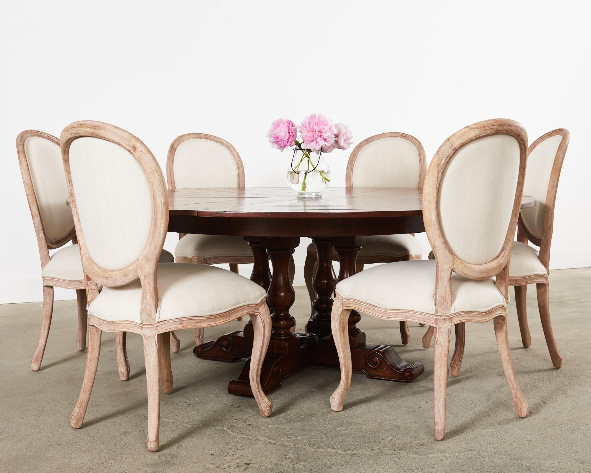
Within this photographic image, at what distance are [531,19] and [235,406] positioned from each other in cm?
425

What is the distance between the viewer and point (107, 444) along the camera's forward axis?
180 centimetres

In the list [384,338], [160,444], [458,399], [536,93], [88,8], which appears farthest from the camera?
[536,93]

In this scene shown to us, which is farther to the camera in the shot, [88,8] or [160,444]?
[88,8]

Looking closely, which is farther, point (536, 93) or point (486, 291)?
point (536, 93)

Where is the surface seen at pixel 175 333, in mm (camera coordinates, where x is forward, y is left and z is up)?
(3129, 658, -533)

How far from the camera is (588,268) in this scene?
5090 mm

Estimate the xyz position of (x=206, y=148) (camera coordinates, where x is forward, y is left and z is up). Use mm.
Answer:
(3389, 528, 524)

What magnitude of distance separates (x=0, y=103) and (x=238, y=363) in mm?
2496

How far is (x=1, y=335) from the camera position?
123 inches

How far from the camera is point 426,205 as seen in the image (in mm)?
1748

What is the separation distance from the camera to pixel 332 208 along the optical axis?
1.88 meters

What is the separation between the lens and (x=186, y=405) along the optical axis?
2119 millimetres

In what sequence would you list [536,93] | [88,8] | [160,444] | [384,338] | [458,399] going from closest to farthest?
1. [160,444]
2. [458,399]
3. [384,338]
4. [88,8]
5. [536,93]

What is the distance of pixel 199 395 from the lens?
2221 mm

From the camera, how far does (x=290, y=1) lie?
4.20 metres

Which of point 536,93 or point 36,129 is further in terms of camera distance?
point 536,93

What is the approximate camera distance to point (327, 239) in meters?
2.60

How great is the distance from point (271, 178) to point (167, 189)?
1.13 m

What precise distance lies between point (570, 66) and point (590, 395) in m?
3.69

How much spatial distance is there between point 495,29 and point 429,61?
668 millimetres

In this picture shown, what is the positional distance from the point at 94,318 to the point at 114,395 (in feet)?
1.78

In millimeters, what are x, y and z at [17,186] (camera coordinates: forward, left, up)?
(3857, 1885, 342)
